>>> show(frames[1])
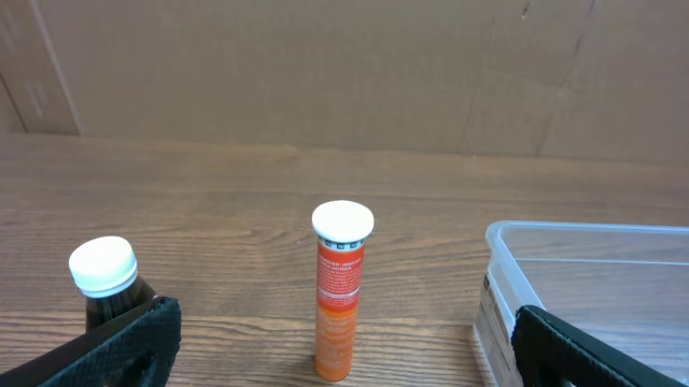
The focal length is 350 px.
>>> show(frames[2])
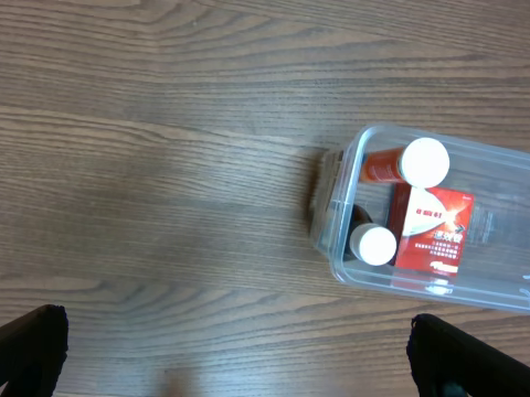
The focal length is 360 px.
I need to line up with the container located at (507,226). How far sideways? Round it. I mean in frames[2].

12 inches to the right

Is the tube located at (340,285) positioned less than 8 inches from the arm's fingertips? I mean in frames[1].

yep

